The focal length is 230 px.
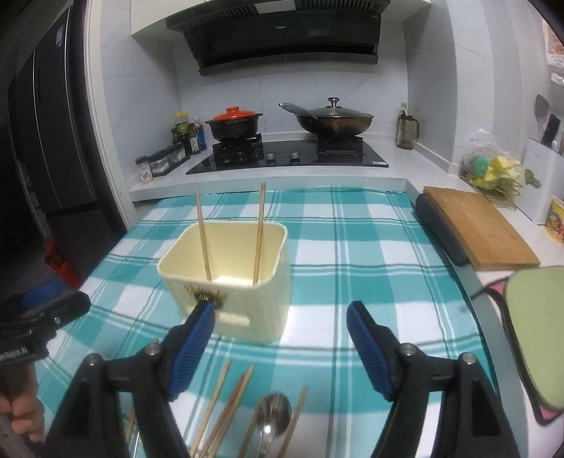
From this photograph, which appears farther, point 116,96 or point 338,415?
point 116,96

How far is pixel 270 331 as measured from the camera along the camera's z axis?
28.2 cm

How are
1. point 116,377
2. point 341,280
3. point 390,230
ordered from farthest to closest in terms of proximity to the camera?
point 390,230, point 341,280, point 116,377

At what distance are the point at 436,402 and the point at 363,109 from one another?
1.213 m

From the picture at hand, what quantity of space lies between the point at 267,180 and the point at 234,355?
533 millimetres

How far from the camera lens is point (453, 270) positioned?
36.3 cm

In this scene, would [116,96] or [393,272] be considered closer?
[393,272]

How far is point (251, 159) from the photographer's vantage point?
868 mm

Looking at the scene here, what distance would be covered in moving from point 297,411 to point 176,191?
0.765 m

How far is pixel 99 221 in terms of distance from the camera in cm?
81.2

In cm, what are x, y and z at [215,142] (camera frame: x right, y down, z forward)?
(-38.0, -50.4, 121.9)

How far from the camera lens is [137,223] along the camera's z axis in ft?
2.118

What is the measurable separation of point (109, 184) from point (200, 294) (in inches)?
30.12

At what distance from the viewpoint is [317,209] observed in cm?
60.1

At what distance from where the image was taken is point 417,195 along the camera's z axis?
1.775 feet

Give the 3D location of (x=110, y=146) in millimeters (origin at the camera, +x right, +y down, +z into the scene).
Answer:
(-644, -324, 643)

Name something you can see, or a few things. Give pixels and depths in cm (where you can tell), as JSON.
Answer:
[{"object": "green mat", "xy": [543, 337]}, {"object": "wooden cutting board", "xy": [476, 226]}, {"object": "dark fridge", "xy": [41, 133]}, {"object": "spoon", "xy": [272, 415], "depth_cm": 19.0}]

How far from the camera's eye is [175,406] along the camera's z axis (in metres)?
0.207
